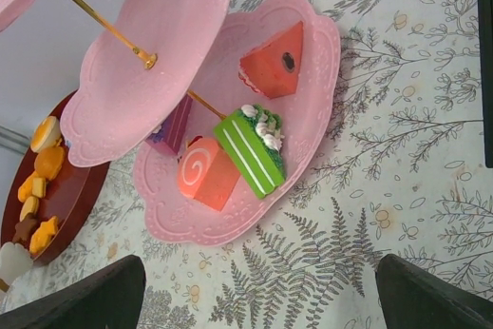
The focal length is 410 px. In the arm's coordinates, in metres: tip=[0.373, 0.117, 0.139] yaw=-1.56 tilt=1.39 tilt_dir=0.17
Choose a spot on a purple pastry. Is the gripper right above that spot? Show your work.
Purple pastry: at (164, 140)
Spot straight below the gripper: (407, 321)
Error right in the picture ≈ -0.213 m
Error up in the picture ≈ 0.209 m
Picture right, in the arm's axes = (cos(yaw), sin(yaw)) = (cos(-1.56), sin(-1.56)) = (0.011, -1.000)
Picture up, in the arm's axes = (-sin(yaw), cos(yaw)) = (1.000, 0.011)
Move = error right * picture right + error up * picture up = -0.213 * (0.011, -1.000) + 0.209 * (1.000, 0.011) = (0.207, 0.215) m
New position = tip + move = (0.373, 0.117) + (0.207, 0.215) = (0.580, 0.332) m
Distance to move = sqrt(0.207^2 + 0.215^2) = 0.298 m
Lined up (within 0.02 m)? 0.298 >= 0.02, so no
